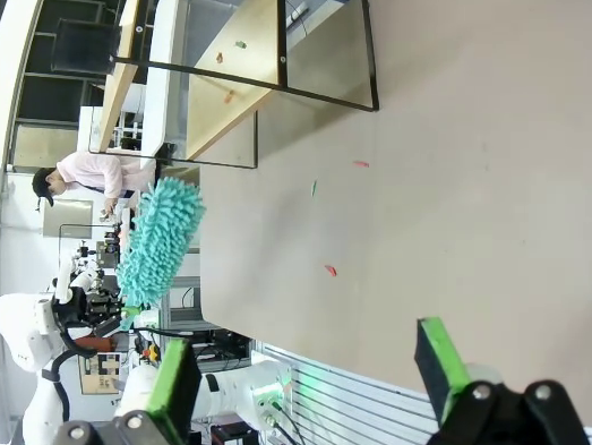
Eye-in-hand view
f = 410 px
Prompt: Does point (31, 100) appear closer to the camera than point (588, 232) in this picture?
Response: No

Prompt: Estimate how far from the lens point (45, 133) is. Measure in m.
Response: 4.73 meters

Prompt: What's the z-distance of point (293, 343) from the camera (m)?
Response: 0.74 meters

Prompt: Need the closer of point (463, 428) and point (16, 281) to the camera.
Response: Point (463, 428)

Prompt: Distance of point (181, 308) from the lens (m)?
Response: 2.65 meters

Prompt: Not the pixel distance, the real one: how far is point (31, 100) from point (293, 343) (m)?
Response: 5.52 meters

